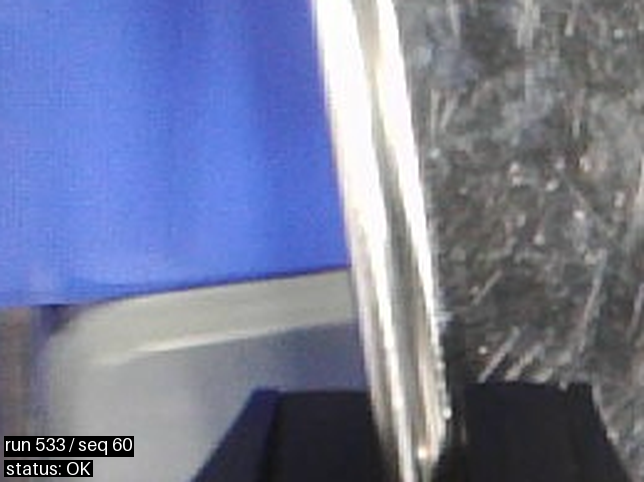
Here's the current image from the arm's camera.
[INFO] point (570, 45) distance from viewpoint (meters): 0.141
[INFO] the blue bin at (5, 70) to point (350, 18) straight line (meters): 0.223
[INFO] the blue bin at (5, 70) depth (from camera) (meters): 0.337
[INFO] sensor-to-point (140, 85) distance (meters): 0.352
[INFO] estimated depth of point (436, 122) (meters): 0.137
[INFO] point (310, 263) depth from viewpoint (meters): 0.428
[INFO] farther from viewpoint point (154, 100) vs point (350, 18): point (154, 100)
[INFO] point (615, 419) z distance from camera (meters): 0.139
